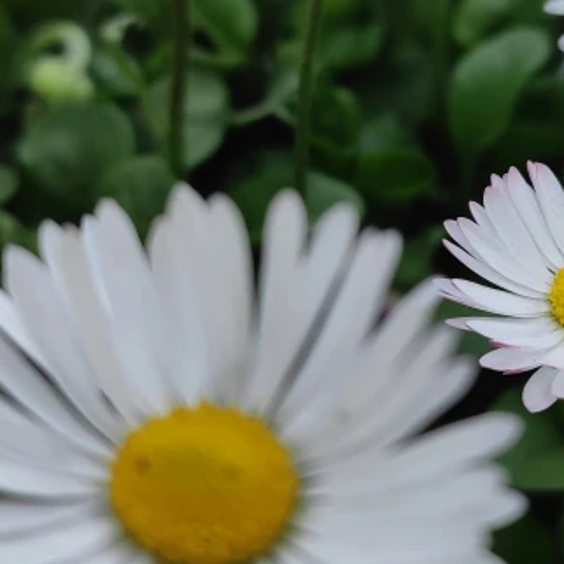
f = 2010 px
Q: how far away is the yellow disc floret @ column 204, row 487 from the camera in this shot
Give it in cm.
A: Along the camera's viewing axis, the yellow disc floret @ column 204, row 487 is 11 centimetres out.
